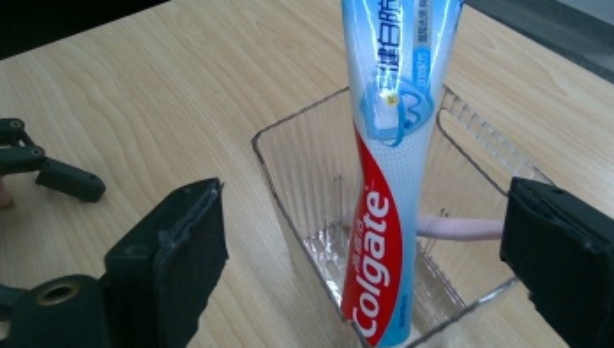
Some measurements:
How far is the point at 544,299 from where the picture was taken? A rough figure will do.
3 in
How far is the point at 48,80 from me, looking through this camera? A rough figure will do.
15 in
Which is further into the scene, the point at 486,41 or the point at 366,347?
the point at 486,41
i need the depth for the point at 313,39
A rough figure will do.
16 in
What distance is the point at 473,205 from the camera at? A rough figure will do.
7 in
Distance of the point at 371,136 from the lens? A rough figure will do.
6 in
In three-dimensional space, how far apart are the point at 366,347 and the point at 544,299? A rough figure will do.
2 in
